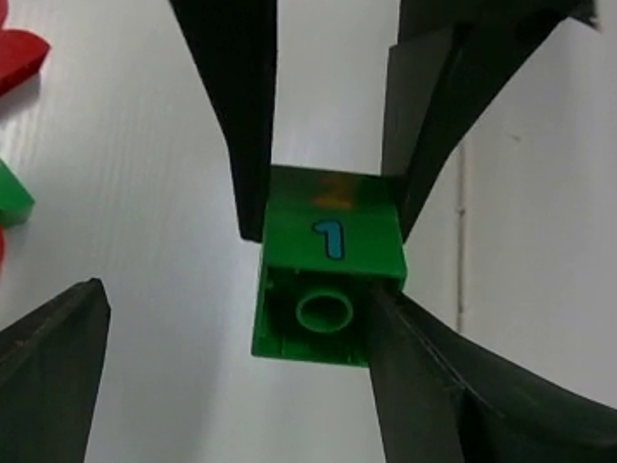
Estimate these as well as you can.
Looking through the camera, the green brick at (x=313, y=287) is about 153mm away.
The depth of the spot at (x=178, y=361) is 335mm.
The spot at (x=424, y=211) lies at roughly 428mm from the camera.
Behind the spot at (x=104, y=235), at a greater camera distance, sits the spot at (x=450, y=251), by 96mm.
